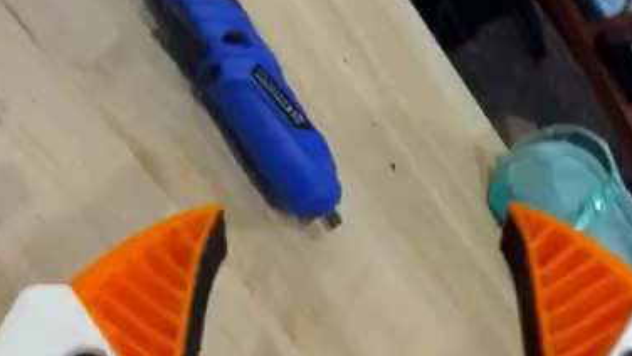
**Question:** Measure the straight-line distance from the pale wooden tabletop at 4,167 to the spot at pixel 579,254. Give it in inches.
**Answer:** 5.9 inches.

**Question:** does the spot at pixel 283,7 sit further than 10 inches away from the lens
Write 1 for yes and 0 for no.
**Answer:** 0

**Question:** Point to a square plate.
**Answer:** Square plate not found.

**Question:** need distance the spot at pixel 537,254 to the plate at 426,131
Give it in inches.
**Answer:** Not in view.

